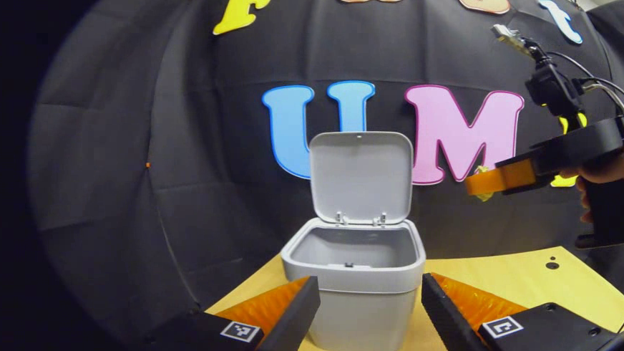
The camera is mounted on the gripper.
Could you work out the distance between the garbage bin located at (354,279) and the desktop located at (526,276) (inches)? The real-world distance between the garbage bin located at (354,279) and the desktop located at (526,276) is approximately 26.1 in.
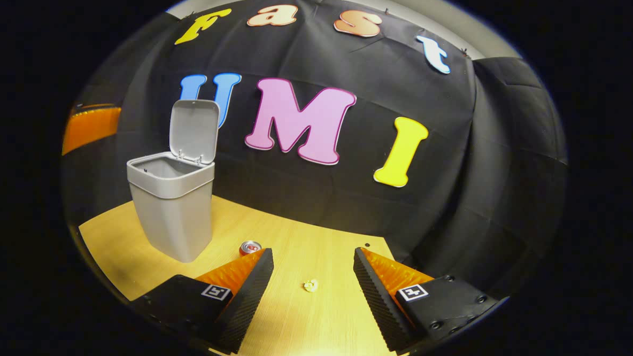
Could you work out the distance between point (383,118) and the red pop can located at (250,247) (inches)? The real-world distance between point (383,118) and the red pop can located at (250,247) is approximately 24.1 in.
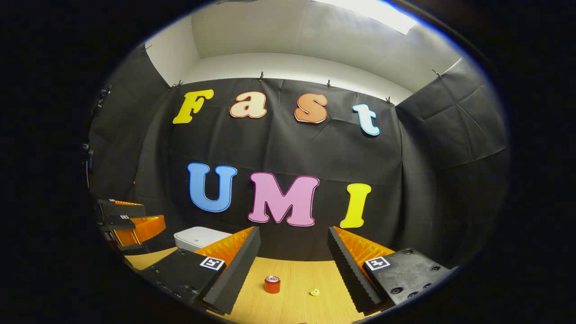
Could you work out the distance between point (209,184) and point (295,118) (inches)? The real-world distance between point (209,184) and point (295,118) is approximately 26.0 in.
